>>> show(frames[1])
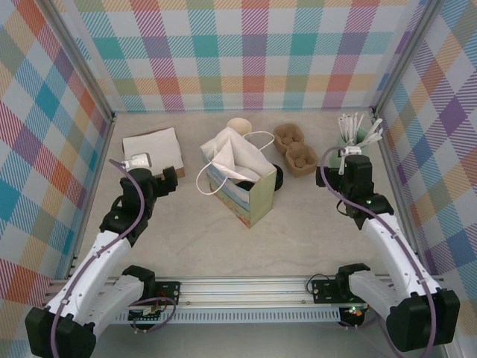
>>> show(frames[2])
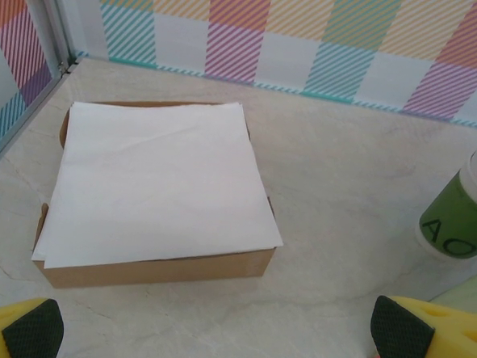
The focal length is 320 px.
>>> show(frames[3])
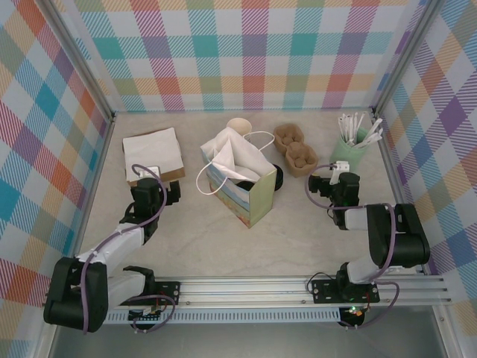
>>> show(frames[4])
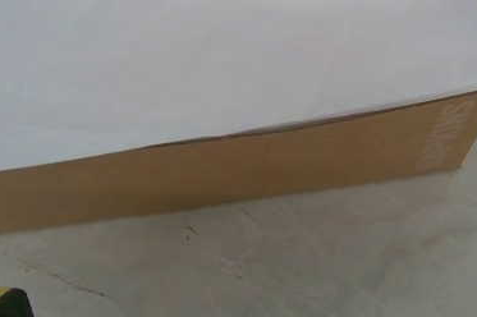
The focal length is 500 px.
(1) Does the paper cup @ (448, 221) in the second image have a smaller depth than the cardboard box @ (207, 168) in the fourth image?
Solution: no
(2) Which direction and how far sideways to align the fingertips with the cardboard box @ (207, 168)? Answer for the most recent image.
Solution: left by 24 millimetres
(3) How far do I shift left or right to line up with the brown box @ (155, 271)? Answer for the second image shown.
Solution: left by 52 millimetres
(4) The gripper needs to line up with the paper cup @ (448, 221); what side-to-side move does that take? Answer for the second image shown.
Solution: right by 239 millimetres
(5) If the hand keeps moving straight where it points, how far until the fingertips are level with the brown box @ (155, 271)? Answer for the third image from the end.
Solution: about 155 millimetres
